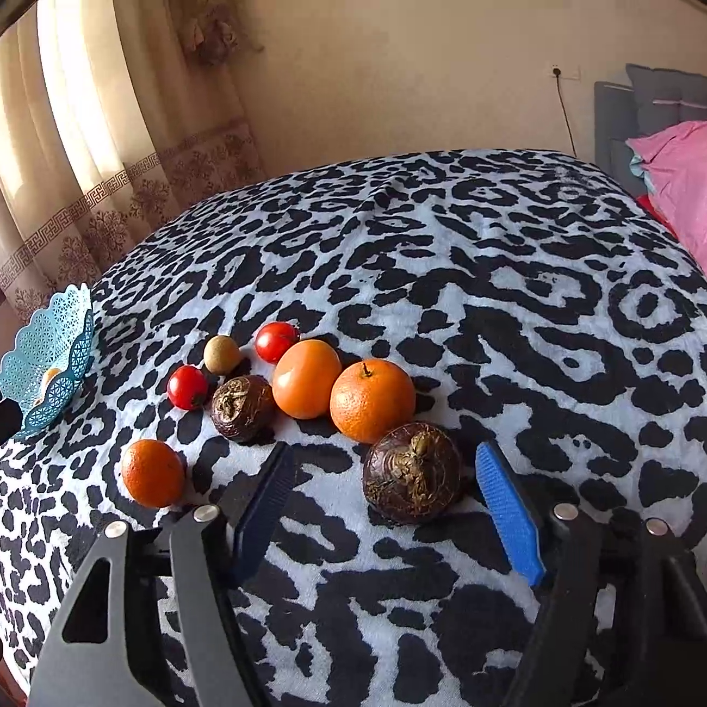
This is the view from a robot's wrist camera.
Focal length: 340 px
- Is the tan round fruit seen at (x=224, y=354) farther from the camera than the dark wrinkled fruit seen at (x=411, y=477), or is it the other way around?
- The tan round fruit.
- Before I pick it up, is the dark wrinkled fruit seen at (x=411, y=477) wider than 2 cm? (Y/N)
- Y.
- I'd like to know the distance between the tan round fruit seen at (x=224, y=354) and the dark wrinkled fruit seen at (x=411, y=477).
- 14.9 cm.
